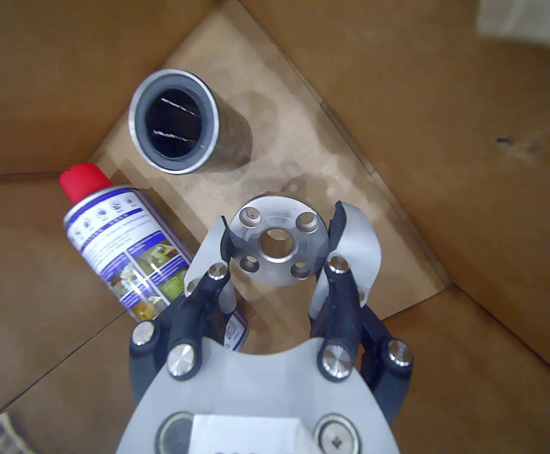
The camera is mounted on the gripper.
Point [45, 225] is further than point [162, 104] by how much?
0.042 metres
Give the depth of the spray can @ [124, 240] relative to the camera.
0.146 metres
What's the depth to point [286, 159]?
0.165 metres
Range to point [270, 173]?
0.170 metres
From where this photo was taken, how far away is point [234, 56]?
0.155 metres
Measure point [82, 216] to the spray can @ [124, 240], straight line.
0.033 metres
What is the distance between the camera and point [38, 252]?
0.142 metres
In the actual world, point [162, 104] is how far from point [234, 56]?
0.083 metres
